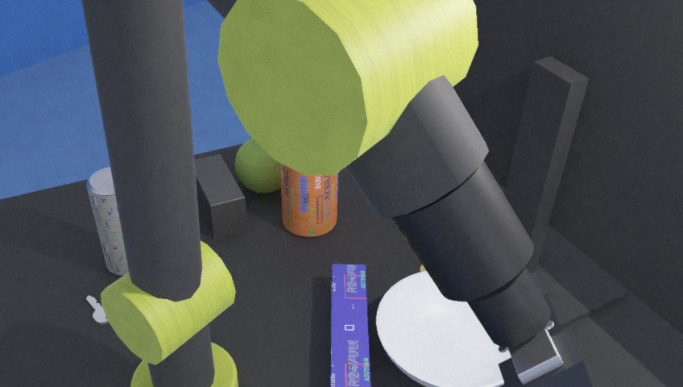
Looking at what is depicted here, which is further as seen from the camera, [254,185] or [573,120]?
[254,185]

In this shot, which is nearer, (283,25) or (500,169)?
(283,25)

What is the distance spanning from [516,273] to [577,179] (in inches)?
18.88

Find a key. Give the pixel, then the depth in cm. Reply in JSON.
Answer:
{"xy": [97, 312], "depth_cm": 80.0}

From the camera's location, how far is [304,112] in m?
0.283

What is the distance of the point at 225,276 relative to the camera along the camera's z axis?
0.620 meters

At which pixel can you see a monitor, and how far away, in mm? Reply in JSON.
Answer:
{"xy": [587, 143], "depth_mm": 732}

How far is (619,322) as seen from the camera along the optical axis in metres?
0.814

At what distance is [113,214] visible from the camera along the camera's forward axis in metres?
0.787

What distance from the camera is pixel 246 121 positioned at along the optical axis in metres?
0.310

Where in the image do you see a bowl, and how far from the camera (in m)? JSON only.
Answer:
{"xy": [436, 337], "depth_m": 0.784}

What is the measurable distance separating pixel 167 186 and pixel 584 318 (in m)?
0.544

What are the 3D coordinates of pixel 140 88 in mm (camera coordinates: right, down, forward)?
(-130, -68, 447)

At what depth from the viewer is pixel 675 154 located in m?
0.639

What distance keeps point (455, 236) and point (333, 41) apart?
0.108 m

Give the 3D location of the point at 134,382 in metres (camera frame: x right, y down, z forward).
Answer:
(-0.207, 0.189, 0.688)

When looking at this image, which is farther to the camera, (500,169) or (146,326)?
(500,169)

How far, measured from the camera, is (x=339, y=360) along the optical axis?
28.08 inches

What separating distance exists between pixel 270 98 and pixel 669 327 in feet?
2.277

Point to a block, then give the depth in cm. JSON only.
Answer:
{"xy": [219, 197], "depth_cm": 89.0}

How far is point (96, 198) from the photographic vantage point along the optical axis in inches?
30.56
